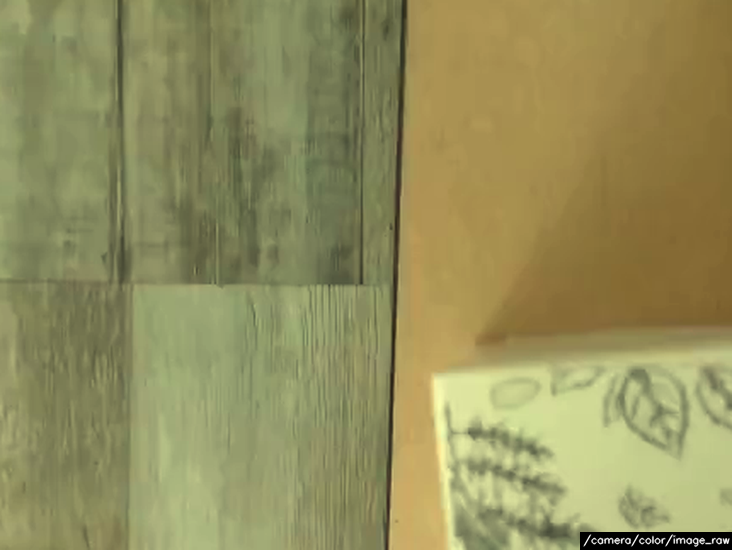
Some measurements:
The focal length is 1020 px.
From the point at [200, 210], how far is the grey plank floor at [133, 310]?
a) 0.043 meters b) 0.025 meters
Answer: a) 0.043 meters
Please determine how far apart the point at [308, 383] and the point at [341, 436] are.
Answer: 0.022 meters.
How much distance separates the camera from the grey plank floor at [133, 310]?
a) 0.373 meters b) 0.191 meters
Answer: a) 0.373 meters
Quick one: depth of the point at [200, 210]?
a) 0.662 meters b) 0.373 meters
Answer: b) 0.373 meters
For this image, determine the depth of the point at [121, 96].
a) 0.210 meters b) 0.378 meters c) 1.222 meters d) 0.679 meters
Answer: b) 0.378 meters
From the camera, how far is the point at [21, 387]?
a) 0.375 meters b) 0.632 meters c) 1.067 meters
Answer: a) 0.375 meters
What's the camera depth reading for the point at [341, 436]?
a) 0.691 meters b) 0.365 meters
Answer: b) 0.365 meters
